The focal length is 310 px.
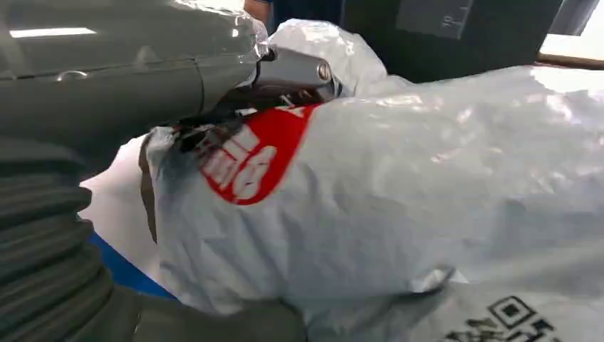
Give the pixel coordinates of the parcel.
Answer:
(427, 200)

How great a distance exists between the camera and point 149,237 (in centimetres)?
14.7

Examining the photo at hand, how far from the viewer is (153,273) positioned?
0.424ft
